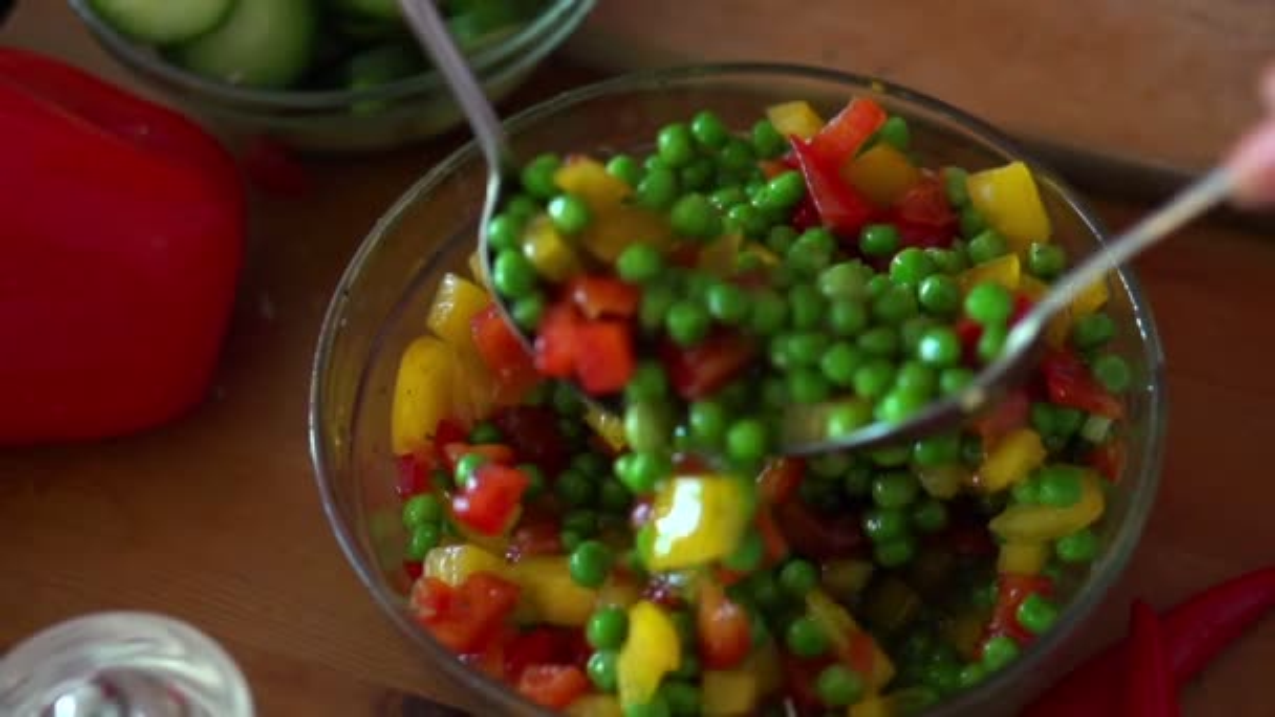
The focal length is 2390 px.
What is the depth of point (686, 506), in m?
0.488
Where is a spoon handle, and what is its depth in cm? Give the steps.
Location: (1133, 242)
Endpoints: (1022, 323), (1234, 172)
Apparent span = sqrt((1234 - 1022)^2 + (323 - 172)^2) = 260 px
Physical span: about 4.7 cm
Distance from the camera = focal length * physical span / apparent span = 2390 * 4.7 / 260 = 43.2 cm
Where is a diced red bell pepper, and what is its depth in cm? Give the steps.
Location: (464, 609)
Endpoints: (416, 613), (516, 602)
Apparent span = sqrt((516 - 416)^2 + (613 - 602)^2) = 101 px
Physical span: about 2.1 cm
Distance from the camera = focal length * physical span / apparent span = 2390 * 2.1 / 101 = 49.7 cm
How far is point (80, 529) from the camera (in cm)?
57.1
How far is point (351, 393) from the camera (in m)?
0.562
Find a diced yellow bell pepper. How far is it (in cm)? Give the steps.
Location: (1051, 516)
Endpoints: (992, 531), (1104, 500)
Apparent span = sqrt((1104 - 992)^2 + (531 - 500)^2) = 116 px
Physical span: about 2.5 cm
Distance from the camera = focal length * physical span / apparent span = 2390 * 2.5 / 116 = 51.5 cm
